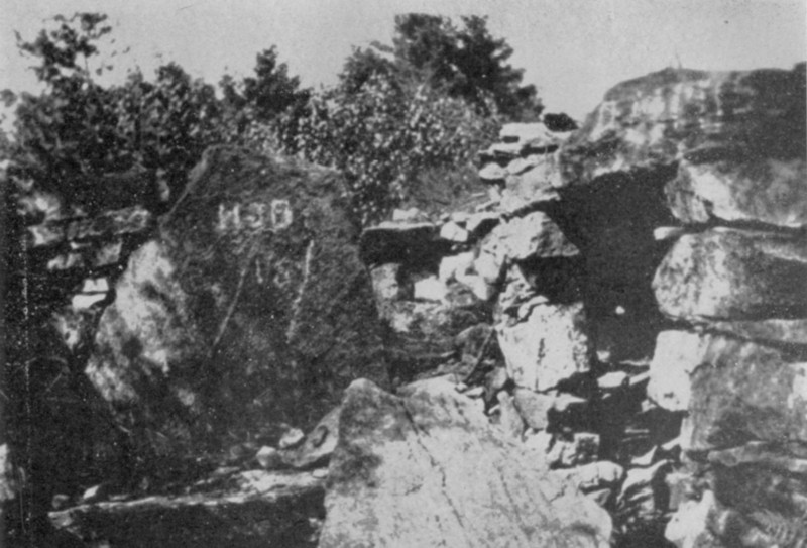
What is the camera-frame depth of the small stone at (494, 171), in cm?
443.8
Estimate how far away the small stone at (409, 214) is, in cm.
460.4
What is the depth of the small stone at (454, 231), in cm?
404.7
